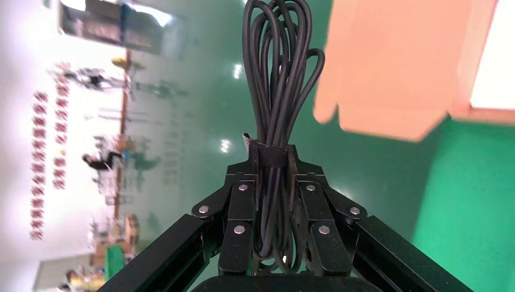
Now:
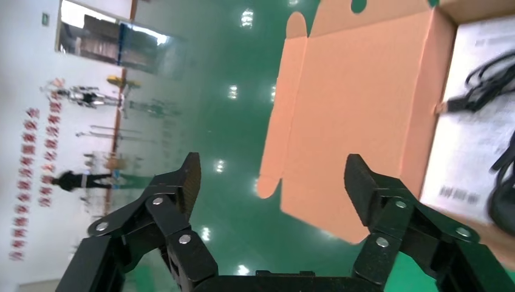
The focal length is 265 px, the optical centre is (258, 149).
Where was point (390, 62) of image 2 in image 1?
out of view
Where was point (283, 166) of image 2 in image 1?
[337, 93]
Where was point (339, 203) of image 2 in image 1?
[398, 110]
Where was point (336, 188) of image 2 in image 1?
[395, 98]
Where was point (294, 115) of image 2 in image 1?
[348, 44]
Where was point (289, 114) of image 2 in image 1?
[343, 44]
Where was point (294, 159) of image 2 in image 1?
[350, 83]
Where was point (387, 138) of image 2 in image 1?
[446, 44]
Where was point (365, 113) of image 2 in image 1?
[423, 27]
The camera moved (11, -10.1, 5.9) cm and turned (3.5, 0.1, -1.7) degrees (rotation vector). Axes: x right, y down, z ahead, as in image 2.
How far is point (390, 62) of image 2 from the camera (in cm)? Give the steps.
Match in image 1: out of view, so can't triangulate
Depth ≈ 31.3 cm
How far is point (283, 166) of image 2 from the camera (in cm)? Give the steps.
Match in image 1: (337, 93)
Lens distortion: small
Without the rotation = (337, 93) rotated by (-3.5, -0.1, 1.7) degrees = (337, 112)
Parallax in x = 337 - 283 = 54 px
Pixels from centre = 337 - 258 = 79 px
Depth = (focal length × move right - pixels from centre × move ahead) / parallax = (265 × 11 - 79 × 5.9) / 54 = (2915 - 466.1) / 54 = 2448.9 / 54 = 45.4 cm
